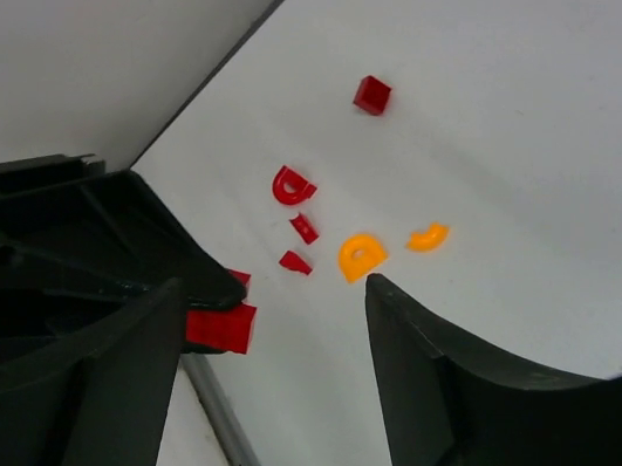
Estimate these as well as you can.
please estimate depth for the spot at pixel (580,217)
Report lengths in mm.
396 mm

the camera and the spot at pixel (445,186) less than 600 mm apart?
yes

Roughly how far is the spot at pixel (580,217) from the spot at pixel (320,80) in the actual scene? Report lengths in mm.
340 mm

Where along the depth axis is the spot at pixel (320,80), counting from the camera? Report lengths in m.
0.587 m

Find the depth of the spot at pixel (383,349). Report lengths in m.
0.123 m

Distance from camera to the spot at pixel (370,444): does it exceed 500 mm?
no

